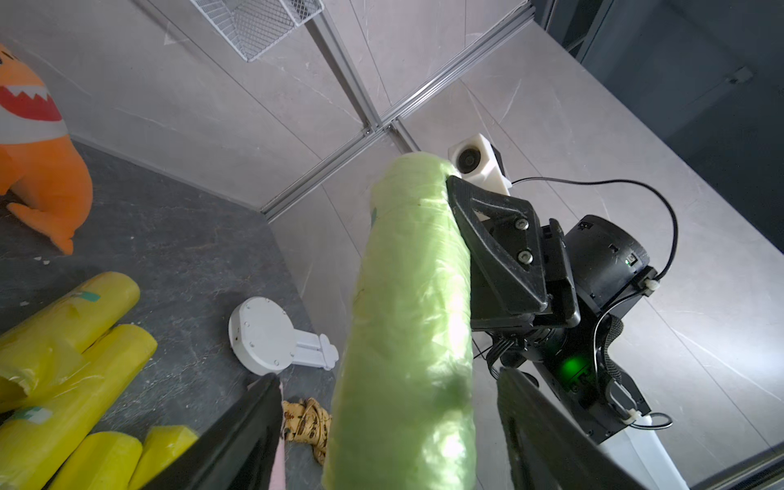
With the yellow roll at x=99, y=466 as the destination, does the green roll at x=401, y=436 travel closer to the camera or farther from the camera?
Farther
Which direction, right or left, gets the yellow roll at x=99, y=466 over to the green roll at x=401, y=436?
Right
